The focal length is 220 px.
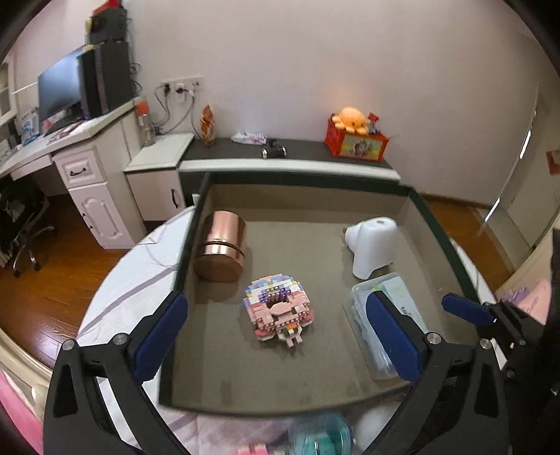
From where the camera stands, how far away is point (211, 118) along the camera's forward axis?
1.03 metres

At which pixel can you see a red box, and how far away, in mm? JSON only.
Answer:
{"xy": [355, 139], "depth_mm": 1047}

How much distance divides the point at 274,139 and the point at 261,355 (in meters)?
1.18

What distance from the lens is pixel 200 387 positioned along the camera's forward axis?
13.0 centimetres

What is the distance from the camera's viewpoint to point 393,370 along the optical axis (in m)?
0.12

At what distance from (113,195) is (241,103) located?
83.4cm

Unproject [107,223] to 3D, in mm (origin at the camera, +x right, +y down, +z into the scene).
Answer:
(-871, -39, 879)

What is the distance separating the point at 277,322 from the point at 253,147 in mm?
1080

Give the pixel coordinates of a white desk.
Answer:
(81, 164)

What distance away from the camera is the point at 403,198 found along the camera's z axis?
0.904 ft

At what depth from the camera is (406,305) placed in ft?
0.52

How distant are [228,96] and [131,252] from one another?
111.3 cm

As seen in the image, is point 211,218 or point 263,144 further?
point 263,144

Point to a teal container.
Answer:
(322,434)

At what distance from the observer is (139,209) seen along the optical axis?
104.6 centimetres

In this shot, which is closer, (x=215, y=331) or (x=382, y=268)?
(x=215, y=331)

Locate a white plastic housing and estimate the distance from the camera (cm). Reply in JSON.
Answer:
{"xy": [372, 245], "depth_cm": 19.9}

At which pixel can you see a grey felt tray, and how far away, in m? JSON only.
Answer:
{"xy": [350, 391], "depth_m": 0.135}

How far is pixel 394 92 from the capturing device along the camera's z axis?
1.01 m

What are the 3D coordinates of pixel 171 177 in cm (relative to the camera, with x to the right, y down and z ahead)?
(-49.4, -25.5, 92.7)

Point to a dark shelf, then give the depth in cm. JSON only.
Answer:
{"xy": [300, 149], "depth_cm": 113.6}

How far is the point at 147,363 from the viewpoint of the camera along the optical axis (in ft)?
0.20
